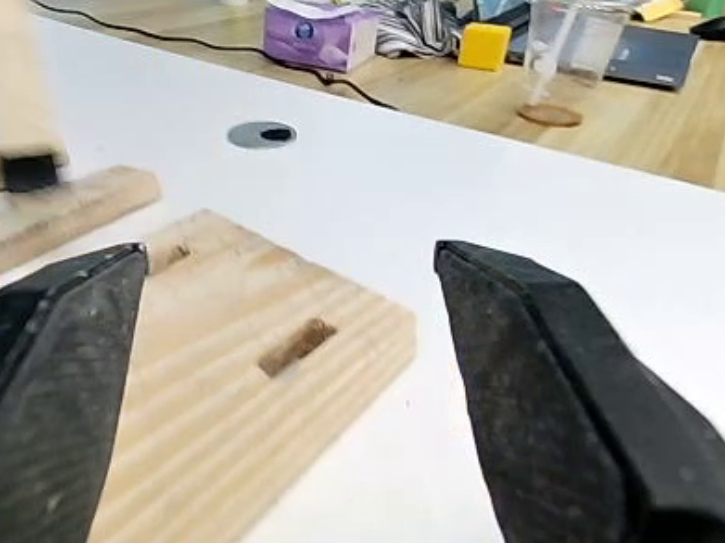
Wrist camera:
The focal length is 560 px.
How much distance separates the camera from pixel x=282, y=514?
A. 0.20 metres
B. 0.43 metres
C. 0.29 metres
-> A
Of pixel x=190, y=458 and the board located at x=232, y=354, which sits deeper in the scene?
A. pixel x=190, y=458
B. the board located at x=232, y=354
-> B
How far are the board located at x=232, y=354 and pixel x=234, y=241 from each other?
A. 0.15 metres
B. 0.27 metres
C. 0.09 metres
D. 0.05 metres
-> C
